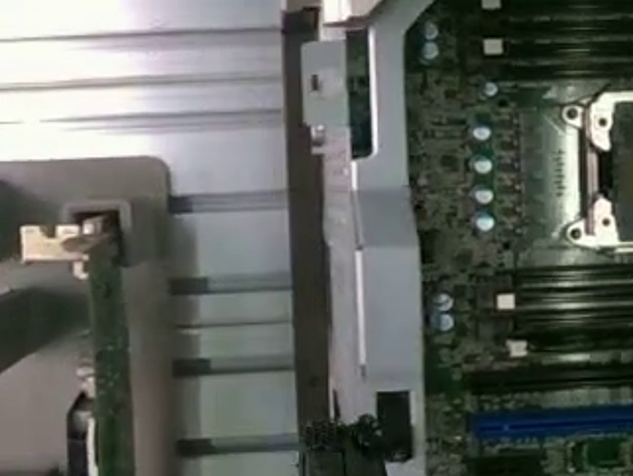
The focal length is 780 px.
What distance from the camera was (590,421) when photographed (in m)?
0.37

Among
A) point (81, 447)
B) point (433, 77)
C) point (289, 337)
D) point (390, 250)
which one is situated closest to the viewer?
point (390, 250)

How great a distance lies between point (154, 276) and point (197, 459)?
0.09 metres

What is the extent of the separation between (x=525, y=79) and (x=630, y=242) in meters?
0.09

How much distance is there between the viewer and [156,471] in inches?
14.92

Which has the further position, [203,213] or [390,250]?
[203,213]

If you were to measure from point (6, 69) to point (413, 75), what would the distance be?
0.639ft

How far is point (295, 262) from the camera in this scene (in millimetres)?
361

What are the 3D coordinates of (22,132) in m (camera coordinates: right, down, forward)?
(-0.142, -0.051, 0.370)

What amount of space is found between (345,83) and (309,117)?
14 millimetres

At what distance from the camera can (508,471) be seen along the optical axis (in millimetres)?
371

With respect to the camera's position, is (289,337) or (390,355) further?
(289,337)

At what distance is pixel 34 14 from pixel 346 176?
21.6 centimetres

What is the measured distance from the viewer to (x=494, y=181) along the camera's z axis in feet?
1.18

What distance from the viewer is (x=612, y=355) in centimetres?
36.7

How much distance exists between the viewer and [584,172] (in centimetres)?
36.1

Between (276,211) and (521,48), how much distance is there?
0.453 ft

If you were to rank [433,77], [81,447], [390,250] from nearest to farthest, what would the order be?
[390,250] → [81,447] → [433,77]

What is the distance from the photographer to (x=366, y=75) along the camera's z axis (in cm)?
22.2

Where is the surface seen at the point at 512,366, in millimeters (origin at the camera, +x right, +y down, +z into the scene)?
(92, 60, 367)

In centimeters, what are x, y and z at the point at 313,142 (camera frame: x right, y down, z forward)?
(-0.1, -4.3, 34.7)

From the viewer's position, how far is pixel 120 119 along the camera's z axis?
0.37 metres

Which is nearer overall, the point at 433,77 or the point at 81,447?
the point at 81,447
